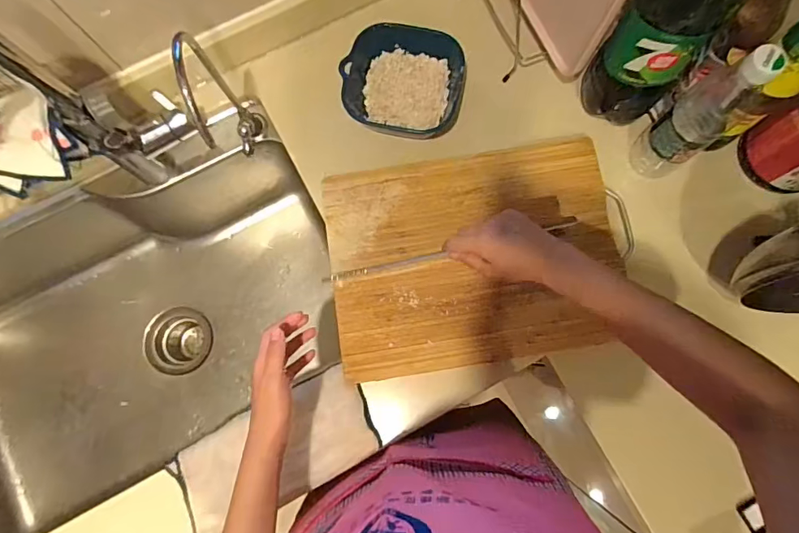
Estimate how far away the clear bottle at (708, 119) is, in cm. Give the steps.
Edges: (641, 175), (773, 44)
Actual span ~ 21.9 cm
Span in the image = sqrt((773 - 641)**2 + (175 - 44)**2) = 186 px
Focal length ~ 470 px
Depth = focal length * actual span / span in the image = 470 * 21.9 / 186 = 55.3 cm
